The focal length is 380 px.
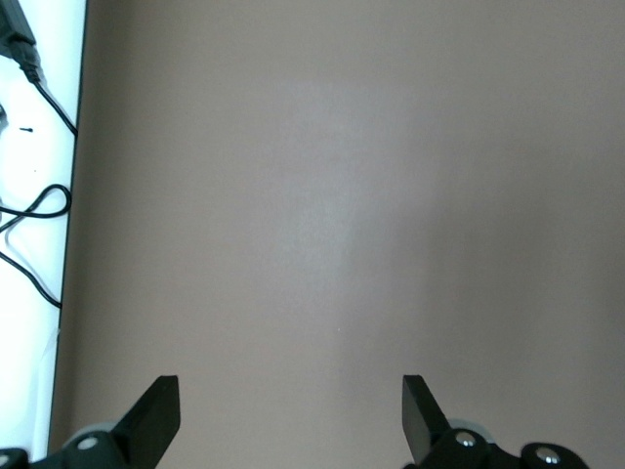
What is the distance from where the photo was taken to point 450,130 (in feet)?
1.280

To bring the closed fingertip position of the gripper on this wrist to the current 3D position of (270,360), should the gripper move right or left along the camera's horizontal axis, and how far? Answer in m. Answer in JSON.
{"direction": "left", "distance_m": 0.040}

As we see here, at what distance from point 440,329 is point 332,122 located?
0.250 meters

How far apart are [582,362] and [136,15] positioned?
620 mm

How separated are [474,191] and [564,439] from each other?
26.8cm

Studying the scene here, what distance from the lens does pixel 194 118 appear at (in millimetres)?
436

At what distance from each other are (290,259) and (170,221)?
0.151m

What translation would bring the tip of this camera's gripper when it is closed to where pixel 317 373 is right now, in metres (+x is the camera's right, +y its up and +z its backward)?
(0.013, -0.088, -0.257)

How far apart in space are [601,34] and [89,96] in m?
0.550

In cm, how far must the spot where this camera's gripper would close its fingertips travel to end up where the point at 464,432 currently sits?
7.9

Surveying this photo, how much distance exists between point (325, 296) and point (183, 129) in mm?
253

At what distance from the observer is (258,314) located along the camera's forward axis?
0.430 metres

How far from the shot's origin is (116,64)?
1.456 feet

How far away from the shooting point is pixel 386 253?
0.405 m

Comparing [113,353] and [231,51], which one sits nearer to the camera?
[231,51]

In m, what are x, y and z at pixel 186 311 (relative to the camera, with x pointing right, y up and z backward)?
(-0.152, -0.085, -0.444)

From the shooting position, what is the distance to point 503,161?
0.383m

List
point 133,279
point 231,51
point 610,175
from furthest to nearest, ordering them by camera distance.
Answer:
point 133,279 > point 231,51 > point 610,175

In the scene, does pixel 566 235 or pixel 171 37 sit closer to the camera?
pixel 566 235

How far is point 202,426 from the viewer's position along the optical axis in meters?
0.445

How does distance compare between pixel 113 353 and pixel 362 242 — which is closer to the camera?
pixel 362 242

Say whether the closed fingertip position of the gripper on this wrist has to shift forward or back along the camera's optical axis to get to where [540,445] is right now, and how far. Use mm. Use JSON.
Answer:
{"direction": "back", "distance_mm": 65}

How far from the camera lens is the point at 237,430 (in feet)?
1.437

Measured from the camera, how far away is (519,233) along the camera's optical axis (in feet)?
1.255

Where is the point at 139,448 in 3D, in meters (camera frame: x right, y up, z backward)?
(-0.055, -0.066, -0.118)

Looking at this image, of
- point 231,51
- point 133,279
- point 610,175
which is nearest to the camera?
point 610,175

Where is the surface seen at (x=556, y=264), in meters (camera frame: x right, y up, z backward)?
(0.242, -0.026, -0.378)
